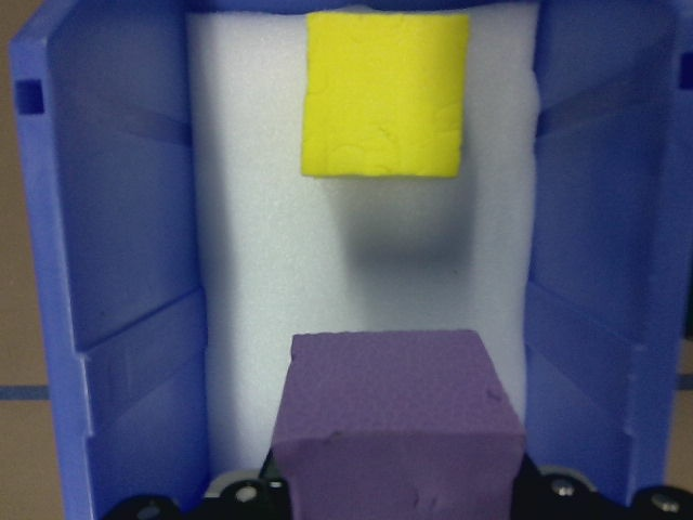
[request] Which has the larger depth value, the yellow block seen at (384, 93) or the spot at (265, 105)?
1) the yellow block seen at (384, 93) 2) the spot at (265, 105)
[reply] 2
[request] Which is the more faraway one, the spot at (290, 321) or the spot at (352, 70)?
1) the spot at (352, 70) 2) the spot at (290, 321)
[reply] 2
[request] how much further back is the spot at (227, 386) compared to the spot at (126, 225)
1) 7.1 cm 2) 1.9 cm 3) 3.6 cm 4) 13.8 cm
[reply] 1
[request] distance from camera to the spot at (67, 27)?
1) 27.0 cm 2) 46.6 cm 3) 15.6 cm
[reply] 3
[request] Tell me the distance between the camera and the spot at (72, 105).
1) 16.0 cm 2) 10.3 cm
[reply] 1
